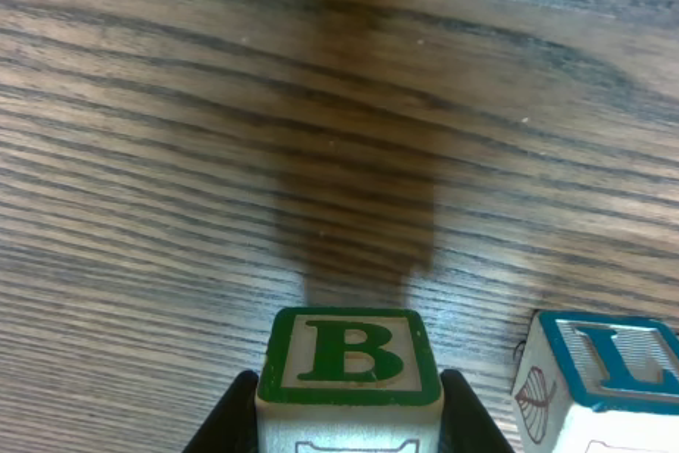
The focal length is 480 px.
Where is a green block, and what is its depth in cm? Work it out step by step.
Location: (350, 356)
Opposite edges: (268, 356), (432, 356)
Size in pixels = 432 - 268 = 164 px
Physical size ≈ 3.0 cm
Depth = focal length * physical size / size in pixels = 480 * 3.0 / 164 = 8.8 cm
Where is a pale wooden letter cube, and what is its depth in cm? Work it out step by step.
Location: (350, 397)
Opposite edges: (256, 400), (443, 400)
Size in pixels = 443 - 256 = 187 px
Physical size ≈ 3.1 cm
Depth = focal length * physical size / size in pixels = 480 * 3.1 / 187 = 8.0 cm
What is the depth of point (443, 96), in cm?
9.3
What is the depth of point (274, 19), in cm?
8.9
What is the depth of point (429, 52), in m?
0.089
